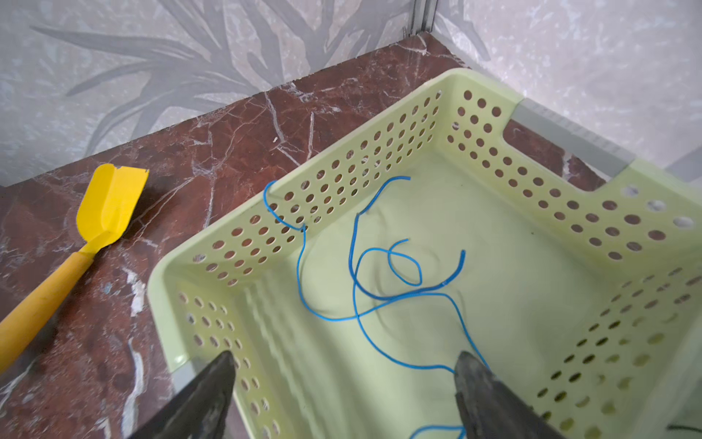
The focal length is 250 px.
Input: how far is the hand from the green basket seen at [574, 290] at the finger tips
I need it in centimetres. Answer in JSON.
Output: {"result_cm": 21.4}
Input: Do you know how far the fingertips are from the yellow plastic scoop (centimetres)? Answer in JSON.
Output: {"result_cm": 33.1}
